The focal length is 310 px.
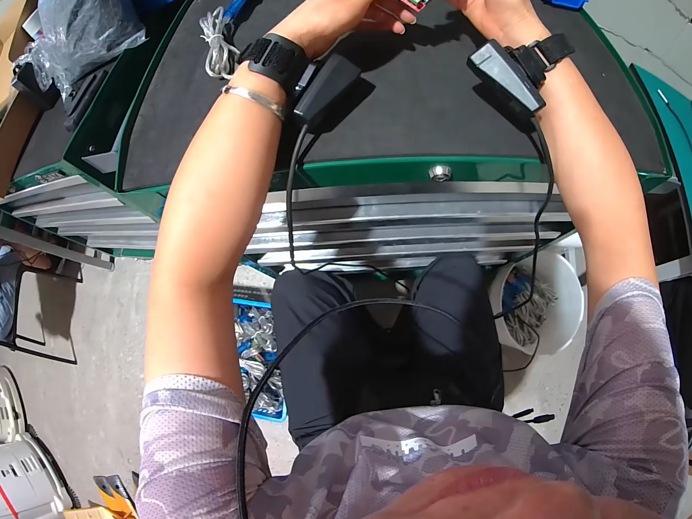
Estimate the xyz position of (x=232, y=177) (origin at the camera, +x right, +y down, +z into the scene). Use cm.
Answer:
(-8.1, -5.9, 20.7)

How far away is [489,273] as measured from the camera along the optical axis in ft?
3.06

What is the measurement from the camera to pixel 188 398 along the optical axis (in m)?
0.17

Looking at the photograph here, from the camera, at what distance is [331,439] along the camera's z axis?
0.866 ft

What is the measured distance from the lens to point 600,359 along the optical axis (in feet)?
0.59

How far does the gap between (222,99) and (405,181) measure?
190mm

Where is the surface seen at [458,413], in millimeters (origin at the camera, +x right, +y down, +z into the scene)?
(122, 167, 291)

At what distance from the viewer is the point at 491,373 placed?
18.11 inches

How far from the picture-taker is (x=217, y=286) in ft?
0.74

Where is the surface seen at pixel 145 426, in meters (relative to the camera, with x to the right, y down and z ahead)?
(-0.137, 0.115, 0.158)

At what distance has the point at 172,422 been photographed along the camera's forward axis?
15.7cm

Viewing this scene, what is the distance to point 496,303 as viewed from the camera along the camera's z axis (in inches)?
29.88

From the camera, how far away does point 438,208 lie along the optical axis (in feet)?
1.31
